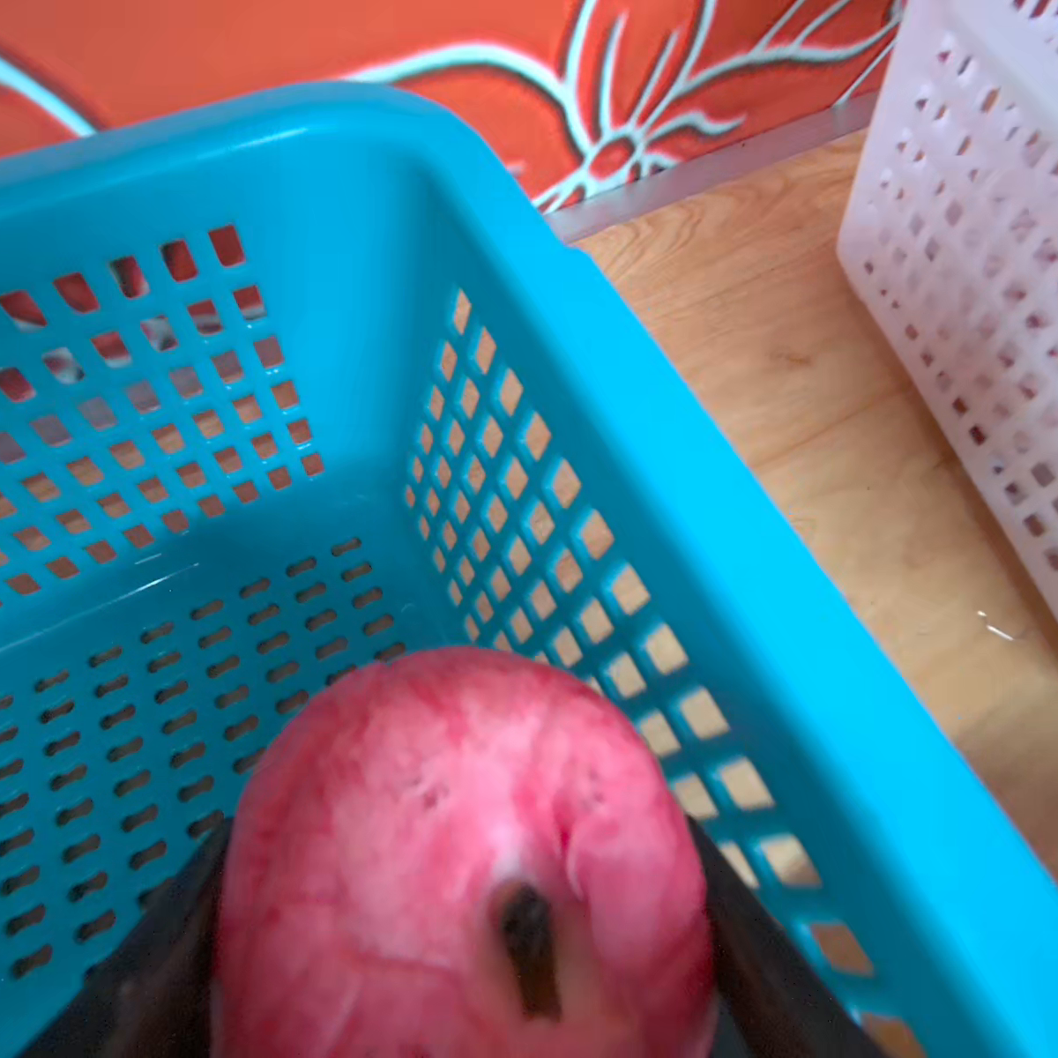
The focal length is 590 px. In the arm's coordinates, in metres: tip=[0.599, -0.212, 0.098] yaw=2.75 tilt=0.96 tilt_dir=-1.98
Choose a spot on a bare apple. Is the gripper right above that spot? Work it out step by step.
Bare apple: pixel (465, 823)
Going straight down, the gripper lands at: (461, 846)
Offset right in the image ≈ -0.001 m
Offset up in the image ≈ 0.002 m
Image right, in the arm's axes = (cos(yaw), sin(yaw)) = (cos(2.75), sin(2.75)) = (-0.924, 0.382)
Image up, in the arm's axes = (-sin(yaw), cos(yaw)) = (-0.382, -0.924)
Move = offset right * image right + offset up * image up = -0.001 * (-0.924, 0.382) + 0.002 * (-0.382, -0.924) = (0.000, -0.002) m
Goal = tip + move = (0.599, -0.212) + (0.000, -0.002) = (0.599, -0.214) m
Distance to move = sqrt(0.000^2 + (-0.002)^2) = 0.002 m
Lined up (within 0.02 m)? 0.002 < 0.02, so yes
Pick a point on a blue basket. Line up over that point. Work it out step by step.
Blue basket: pixel (152, 163)
Going straight down, the gripper lands at: (461, 846)
Offset right in the image ≈ -0.059 m
Offset up in the image ≈ 0.106 m
Image right, in the arm's axes = (cos(yaw), sin(yaw)) = (cos(2.75), sin(2.75)) = (-0.924, 0.382)
Image up, in the arm's axes = (-sin(yaw), cos(yaw)) = (-0.382, -0.924)
Move = offset right * image right + offset up * image up = -0.059 * (-0.924, 0.382) + 0.106 * (-0.382, -0.924) = (0.014, -0.120) m
Goal = tip + move = (0.599, -0.212) + (0.014, -0.120) = (0.613, -0.332) m
Distance to move = sqrt(0.014^2 + (-0.120)^2) = 0.121 m
Lined up before the move (within 0.02 m)? 0.121 >= 0.02, so no
